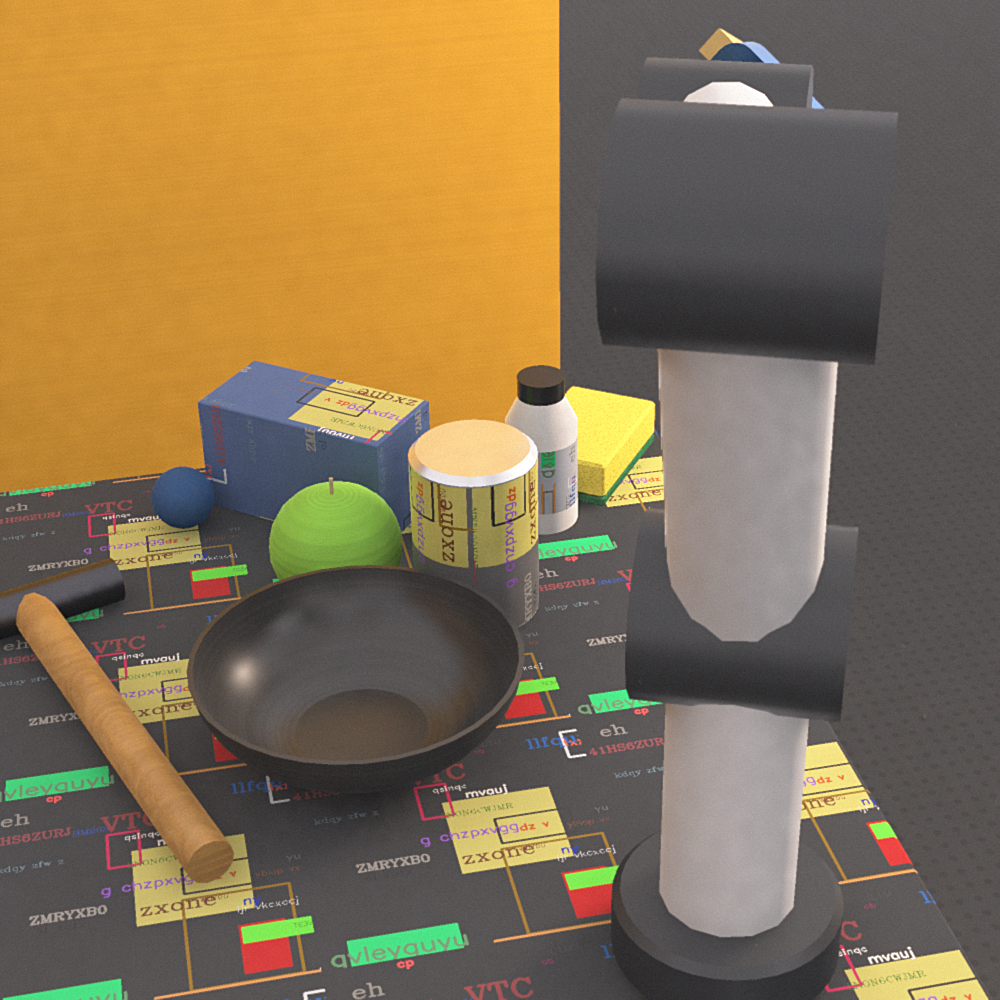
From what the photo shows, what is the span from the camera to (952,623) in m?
2.700

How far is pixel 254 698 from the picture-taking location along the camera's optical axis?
104.0 cm

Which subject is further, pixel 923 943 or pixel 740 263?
pixel 923 943

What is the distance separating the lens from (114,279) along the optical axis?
152.3 centimetres

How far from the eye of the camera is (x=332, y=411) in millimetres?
1188

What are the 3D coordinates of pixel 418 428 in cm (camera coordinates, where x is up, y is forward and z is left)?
(4.5, 119.4, 5.1)

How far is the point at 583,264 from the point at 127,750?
288.7cm

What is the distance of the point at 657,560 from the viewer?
765 millimetres

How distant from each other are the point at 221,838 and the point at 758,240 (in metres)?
0.479

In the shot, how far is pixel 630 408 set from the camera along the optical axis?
1.280 metres

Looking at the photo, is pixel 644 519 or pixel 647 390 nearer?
pixel 644 519

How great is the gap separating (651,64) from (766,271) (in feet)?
1.496

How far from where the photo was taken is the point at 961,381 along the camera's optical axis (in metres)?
3.329

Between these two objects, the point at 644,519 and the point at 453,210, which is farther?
the point at 453,210

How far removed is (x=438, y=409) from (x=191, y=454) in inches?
8.51

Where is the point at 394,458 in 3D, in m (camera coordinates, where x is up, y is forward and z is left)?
(0.026, 1.174, 0.065)

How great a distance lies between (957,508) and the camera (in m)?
2.966
